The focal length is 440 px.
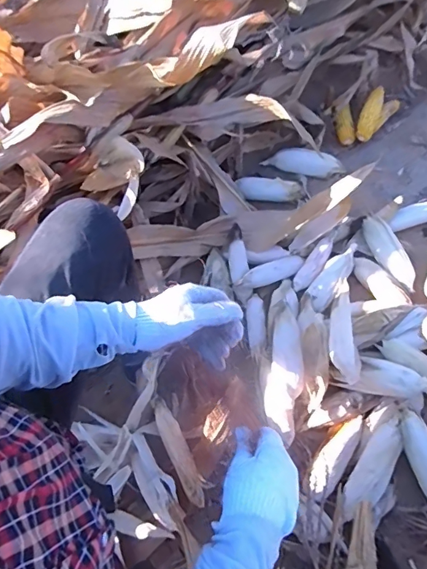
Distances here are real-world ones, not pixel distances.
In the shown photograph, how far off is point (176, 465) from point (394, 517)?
43.4 centimetres

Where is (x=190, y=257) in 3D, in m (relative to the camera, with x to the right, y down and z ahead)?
(-0.058, -0.066, 1.095)

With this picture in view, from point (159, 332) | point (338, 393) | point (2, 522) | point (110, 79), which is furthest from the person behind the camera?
point (338, 393)

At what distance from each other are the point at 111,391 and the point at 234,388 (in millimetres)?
321

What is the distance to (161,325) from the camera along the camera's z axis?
20.13 inches

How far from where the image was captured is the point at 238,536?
1.337ft

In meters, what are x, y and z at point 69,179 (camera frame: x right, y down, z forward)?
(-0.313, -0.227, 0.952)

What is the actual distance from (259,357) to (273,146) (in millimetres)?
654

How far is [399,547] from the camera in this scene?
0.81m

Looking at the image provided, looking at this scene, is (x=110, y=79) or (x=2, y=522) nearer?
(x=2, y=522)

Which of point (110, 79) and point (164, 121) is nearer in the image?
point (110, 79)

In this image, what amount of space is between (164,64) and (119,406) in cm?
68.5

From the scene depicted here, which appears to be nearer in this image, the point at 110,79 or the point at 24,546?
the point at 24,546

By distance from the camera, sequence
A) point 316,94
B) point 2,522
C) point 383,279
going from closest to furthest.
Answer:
1. point 2,522
2. point 383,279
3. point 316,94

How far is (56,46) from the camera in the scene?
98.2 cm

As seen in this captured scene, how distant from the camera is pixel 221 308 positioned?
53.5cm

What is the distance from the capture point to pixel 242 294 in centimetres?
105.6

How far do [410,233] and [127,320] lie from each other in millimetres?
906

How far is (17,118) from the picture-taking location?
2.800ft

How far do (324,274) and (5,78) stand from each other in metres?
0.79

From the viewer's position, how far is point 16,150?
81.9 cm

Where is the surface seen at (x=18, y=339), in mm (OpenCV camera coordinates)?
(-200, 57, 448)

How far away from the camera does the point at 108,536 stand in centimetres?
37.7
